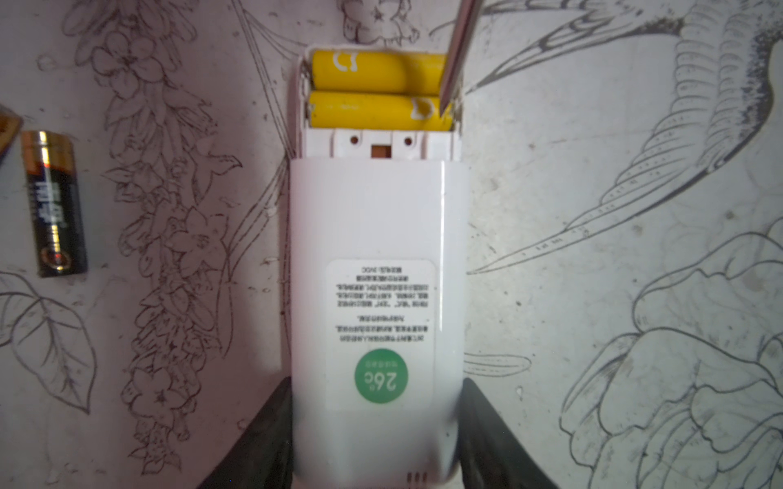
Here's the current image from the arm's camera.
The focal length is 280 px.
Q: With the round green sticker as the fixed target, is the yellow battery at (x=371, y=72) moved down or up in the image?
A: down
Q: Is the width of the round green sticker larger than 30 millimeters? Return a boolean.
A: false
